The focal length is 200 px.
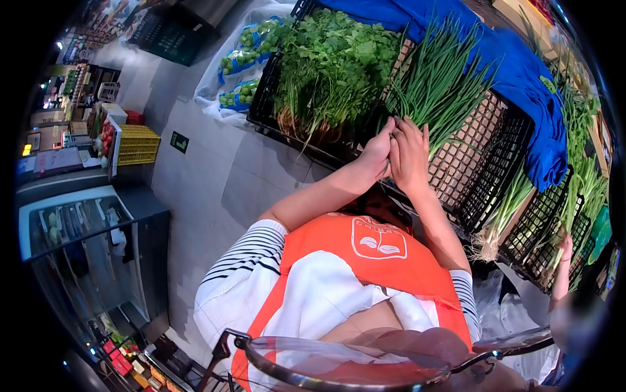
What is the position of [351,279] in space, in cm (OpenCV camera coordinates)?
(3.0, 8.1, 18.7)

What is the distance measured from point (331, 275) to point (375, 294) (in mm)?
48

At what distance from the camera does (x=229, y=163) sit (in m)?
1.529

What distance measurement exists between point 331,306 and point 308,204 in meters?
0.201

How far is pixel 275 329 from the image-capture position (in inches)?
5.81

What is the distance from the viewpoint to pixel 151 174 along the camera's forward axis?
1.667m

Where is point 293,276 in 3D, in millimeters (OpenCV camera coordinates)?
(-27, 77, 185)

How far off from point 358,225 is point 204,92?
3.011ft

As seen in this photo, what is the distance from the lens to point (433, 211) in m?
0.332

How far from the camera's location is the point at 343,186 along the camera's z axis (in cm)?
32.9

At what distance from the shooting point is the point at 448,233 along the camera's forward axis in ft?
1.078

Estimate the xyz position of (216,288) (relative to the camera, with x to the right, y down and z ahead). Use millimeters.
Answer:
(-106, 93, 168)

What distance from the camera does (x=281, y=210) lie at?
1.184ft

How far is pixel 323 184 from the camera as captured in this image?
33.8 cm

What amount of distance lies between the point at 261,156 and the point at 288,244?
1324mm

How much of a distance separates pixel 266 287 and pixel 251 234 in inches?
4.67

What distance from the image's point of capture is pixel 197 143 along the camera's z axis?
1562mm
